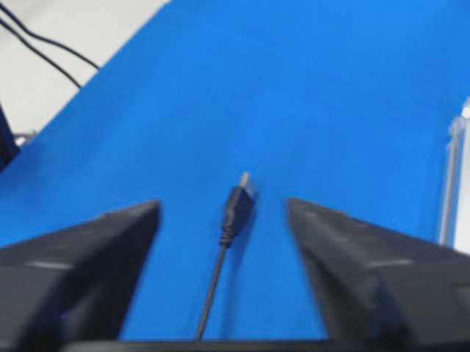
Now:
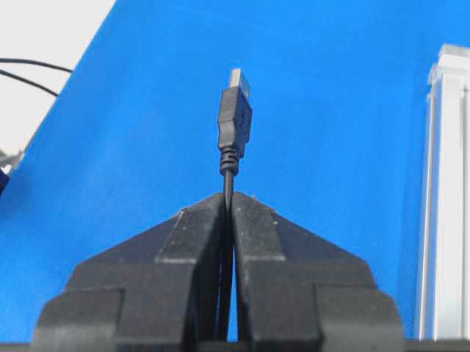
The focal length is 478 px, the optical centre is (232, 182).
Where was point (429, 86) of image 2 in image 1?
[450, 136]
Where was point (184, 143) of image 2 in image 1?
[200, 149]
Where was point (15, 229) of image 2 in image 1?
[13, 201]
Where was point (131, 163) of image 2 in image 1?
[143, 158]
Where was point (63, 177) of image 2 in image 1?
[73, 160]
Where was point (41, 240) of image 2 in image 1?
[38, 216]
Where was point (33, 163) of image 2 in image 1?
[45, 142]
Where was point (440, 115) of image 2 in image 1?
[461, 160]
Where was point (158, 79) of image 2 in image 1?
[184, 86]
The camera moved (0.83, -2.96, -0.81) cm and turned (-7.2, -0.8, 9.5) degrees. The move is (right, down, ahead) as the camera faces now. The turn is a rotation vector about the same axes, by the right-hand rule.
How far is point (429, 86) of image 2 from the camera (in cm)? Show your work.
Match in image 1: (450, 136)
Lens distortion: small
Corrected for the turn = (450, 136) rotated by (7.2, 0.8, -9.5) degrees = (448, 37)
Parallax in y = 37 - 86 = -49 px
Pixels from centre = 37 - 182 = -145 px
Depth = (focal length × move down - pixels from centre × move ahead) / parallax = (478 × (-2.96) - (-145) × (-0.81)) / (-49) = (-1414.88 - 117.45) / (-49) = -1532.33 / (-49) = 31.3 cm
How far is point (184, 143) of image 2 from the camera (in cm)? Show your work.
Match in image 1: (200, 149)
Lens distortion: small
Corrected for the turn = (200, 149) rotated by (7.2, 0.8, -9.5) degrees = (196, 93)
Parallax in y = 93 - 143 = -50 px
Pixels from centre = 93 - 182 = -89 px
Depth = (focal length × move down - pixels from centre × move ahead) / parallax = (478 × (-2.96) - (-89) × (-0.81)) / (-50) = (-1414.88 - 72.09) / (-50) = -1486.97 / (-50) = 29.7 cm
